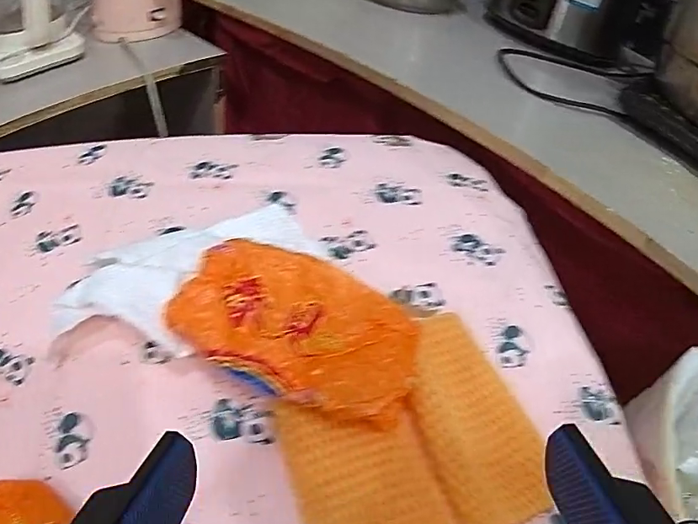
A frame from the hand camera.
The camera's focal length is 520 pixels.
Q: Of the two upright gridlines in a rule-of-thirds overlay, which one, right or left, is closer to the white tissue at (134, 280)?
A: left
Q: If the image is turned a quarter turn clockwise, does the white tissue at (134, 280) end up lower or higher than the orange wrapper at (297, 326)?
A: higher
